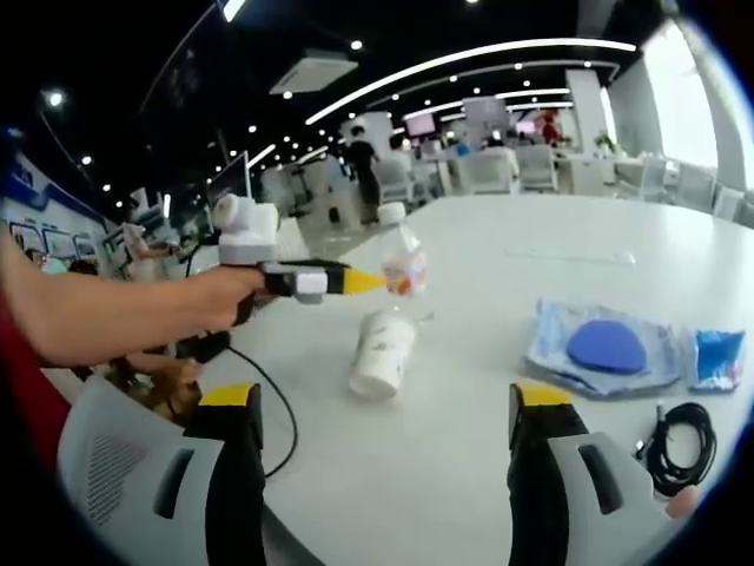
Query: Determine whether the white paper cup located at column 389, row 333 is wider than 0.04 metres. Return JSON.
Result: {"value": true}
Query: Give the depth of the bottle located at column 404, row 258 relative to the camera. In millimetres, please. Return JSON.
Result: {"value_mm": 303}
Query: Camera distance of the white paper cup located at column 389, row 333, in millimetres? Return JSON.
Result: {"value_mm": 268}
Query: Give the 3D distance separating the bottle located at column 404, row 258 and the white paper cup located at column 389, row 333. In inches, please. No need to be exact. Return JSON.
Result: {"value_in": 4}
